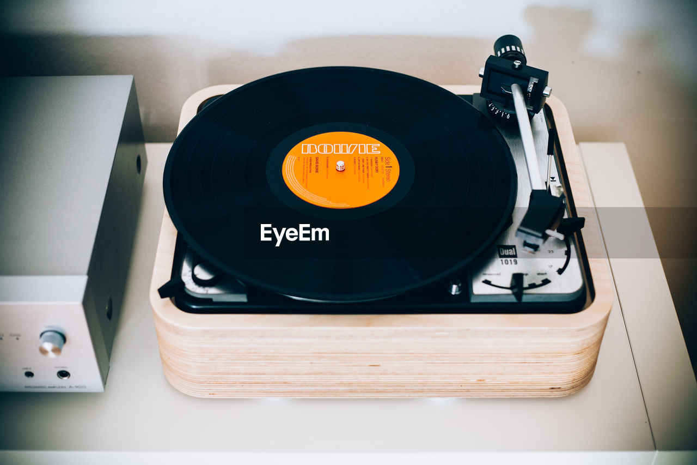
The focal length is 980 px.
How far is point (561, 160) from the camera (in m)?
0.907
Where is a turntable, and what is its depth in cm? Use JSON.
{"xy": [380, 238], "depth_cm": 79.2}
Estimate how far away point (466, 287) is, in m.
0.793
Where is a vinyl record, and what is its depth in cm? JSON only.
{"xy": [340, 184], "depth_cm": 84.8}
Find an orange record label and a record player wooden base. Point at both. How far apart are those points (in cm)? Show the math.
Orange record label: pixel (341, 169), depth ≈ 85.6 cm
Record player wooden base: pixel (383, 337), depth ≈ 77.9 cm
Offset across the image ≈ 14.2 cm
Depth offset = 85.6 - 77.9 = 7.7 cm
Distance = √(offset across the image² + depth offset²) = √(14.2² + 7.7²) = 16.2 cm
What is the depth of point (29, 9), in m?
1.006
